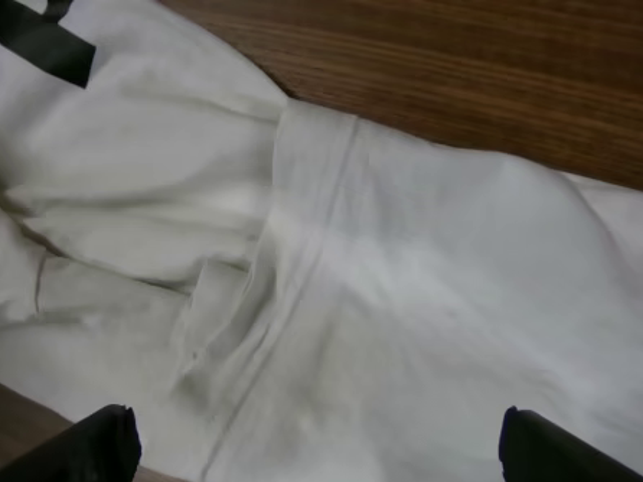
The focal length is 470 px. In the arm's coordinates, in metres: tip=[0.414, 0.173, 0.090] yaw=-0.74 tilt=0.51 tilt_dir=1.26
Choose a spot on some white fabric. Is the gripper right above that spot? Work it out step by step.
White fabric: pixel (462, 283)
Spot straight below the gripper: (374, 350)
Offset right in the picture ≈ 0.035 m
Offset up in the picture ≈ 0.029 m
Picture right, in the arm's axes = (cos(yaw), sin(yaw)) = (cos(-0.74), sin(-0.74)) = (0.738, -0.674)
Picture up, in the arm's axes = (-sin(yaw), cos(yaw)) = (0.674, 0.738)
Move = offset right × picture right + offset up × picture up = 0.035 × (0.738, -0.674) + 0.029 × (0.674, 0.738) = (0.045, -0.002) m
Target = tip + move = (0.414, 0.173) + (0.045, -0.002) = (0.459, 0.171) m
Distance to move = √(0.045² + (-0.002)²) = 0.045 m
Lined up (within 0.02 m)? 0.045 ≥ 0.02, so no
